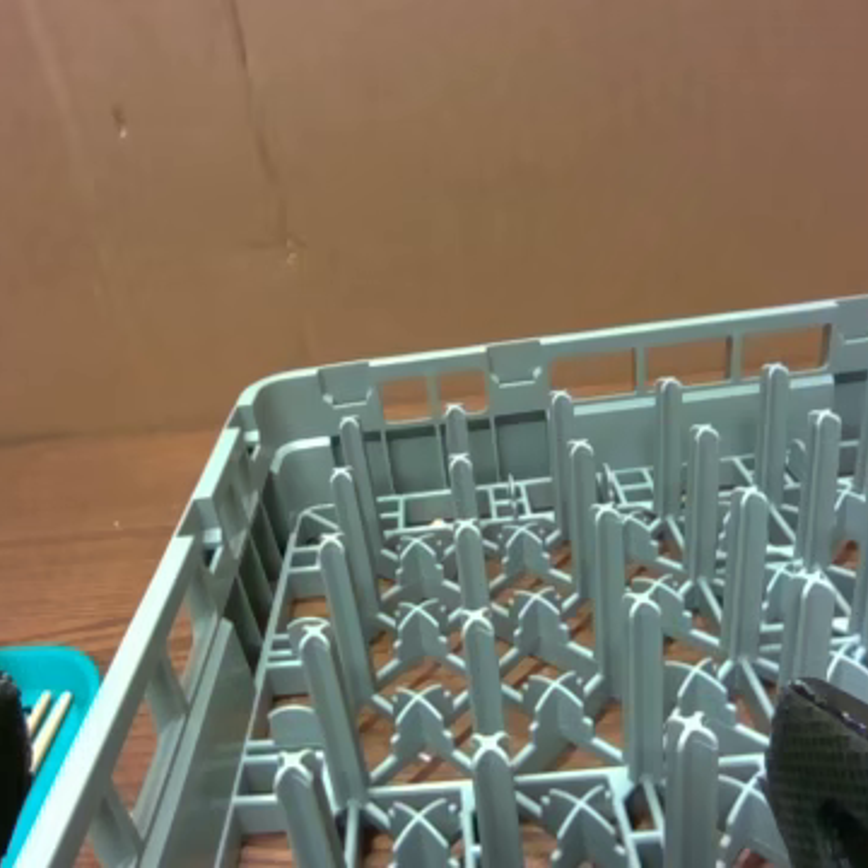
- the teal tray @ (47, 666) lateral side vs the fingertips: Left
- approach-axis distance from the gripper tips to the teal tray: 22.8 centimeters
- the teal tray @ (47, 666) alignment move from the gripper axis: 17.3 centimeters to the left and 19.4 centimeters down
